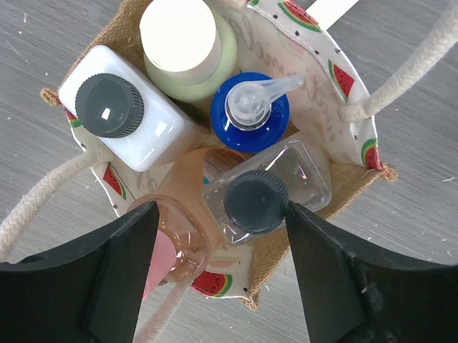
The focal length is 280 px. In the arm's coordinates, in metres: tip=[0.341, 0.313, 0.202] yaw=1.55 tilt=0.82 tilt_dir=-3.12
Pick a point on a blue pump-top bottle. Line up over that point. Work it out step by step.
Blue pump-top bottle: pixel (252, 111)
Where the gripper would land: (221, 205)
Error right in the picture ≈ 0.017 m
Error up in the picture ≈ 0.053 m
Picture right, in the arm's axes = (cos(yaw), sin(yaw)) = (cos(1.55), sin(1.55)) = (0.021, 1.000)
Picture up, in the arm's axes = (-sin(yaw), cos(yaw)) = (-1.000, 0.021)
Move = error right × picture right + error up × picture up = 0.017 × (0.021, 1.000) + 0.053 × (-1.000, 0.021) = (-0.053, 0.018) m
Target = tip + move = (0.341, 0.313) + (-0.053, 0.018) = (0.288, 0.331) m
Length of the move = √((-0.053)² + 0.018²) = 0.056 m
Lined up already (within 0.02 m)? 0.056 ≥ 0.02, so no
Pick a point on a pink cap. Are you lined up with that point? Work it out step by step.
Pink cap: pixel (160, 259)
Where the gripper would land: (221, 205)
Error right in the picture ≈ -0.033 m
Error up in the picture ≈ -0.029 m
Picture right, in the arm's axes = (cos(yaw), sin(yaw)) = (cos(1.55), sin(1.55)) = (0.021, 1.000)
Picture up, in the arm's axes = (-sin(yaw), cos(yaw)) = (-1.000, 0.021)
Move = error right × picture right + error up × picture up = -0.033 × (0.021, 1.000) + (-0.029) × (-1.000, 0.021) = (0.028, -0.034) m
Target = tip + move = (0.341, 0.313) + (0.028, -0.034) = (0.369, 0.279) m
Length of the move = √(0.028² + (-0.034)²) = 0.044 m
Lined up (within 0.02 m)? 0.044 ≥ 0.02, so no
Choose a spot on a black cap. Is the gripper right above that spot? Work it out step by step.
Black cap: pixel (261, 194)
Where the gripper would land: (221, 205)
Error right in the picture ≈ 0.021 m
Error up in the picture ≈ 0.006 m
Picture right, in the arm's axes = (cos(yaw), sin(yaw)) = (cos(1.55), sin(1.55)) = (0.021, 1.000)
Picture up, in the arm's axes = (-sin(yaw), cos(yaw)) = (-1.000, 0.021)
Move = error right × picture right + error up × picture up = 0.021 × (0.021, 1.000) + 0.006 × (-1.000, 0.021) = (-0.006, 0.021) m
Target = tip + move = (0.341, 0.313) + (-0.006, 0.021) = (0.335, 0.334) m
Length of the move = √((-0.006)² + 0.021²) = 0.022 m
Lined up (within 0.02 m)? 0.022 ≥ 0.02, so no
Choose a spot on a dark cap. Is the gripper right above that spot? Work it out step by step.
Dark cap: pixel (125, 118)
Where the gripper would land: (221, 205)
Error right in the picture ≈ -0.053 m
Error up in the picture ≈ 0.049 m
Picture right, in the arm's axes = (cos(yaw), sin(yaw)) = (cos(1.55), sin(1.55)) = (0.021, 1.000)
Picture up, in the arm's axes = (-sin(yaw), cos(yaw)) = (-1.000, 0.021)
Move = error right × picture right + error up × picture up = -0.053 × (0.021, 1.000) + 0.049 × (-1.000, 0.021) = (-0.050, -0.052) m
Target = tip + move = (0.341, 0.313) + (-0.050, -0.052) = (0.291, 0.261) m
Length of the move = √((-0.050)² + (-0.052)²) = 0.072 m
Lined up (within 0.02 m)? 0.072 ≥ 0.02, so no
